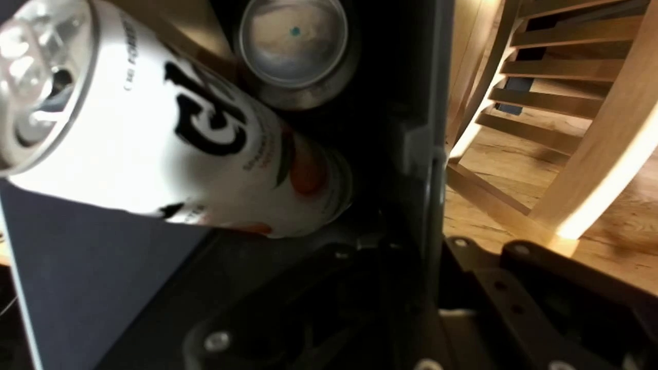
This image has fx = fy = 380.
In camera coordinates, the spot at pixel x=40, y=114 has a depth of 9.8 cm.
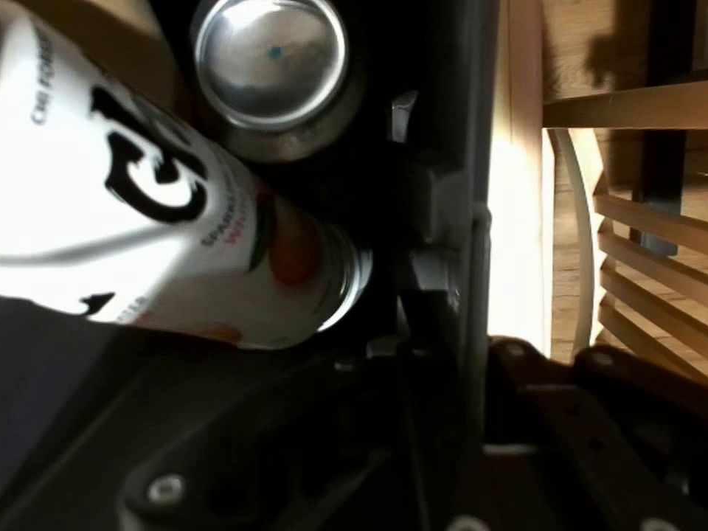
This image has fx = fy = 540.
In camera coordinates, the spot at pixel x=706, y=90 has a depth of 37.6 cm.
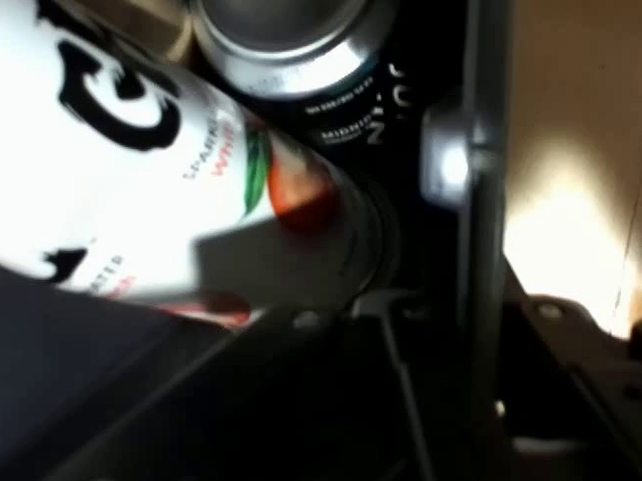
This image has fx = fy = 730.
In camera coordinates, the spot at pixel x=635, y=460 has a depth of 8.7 cm.
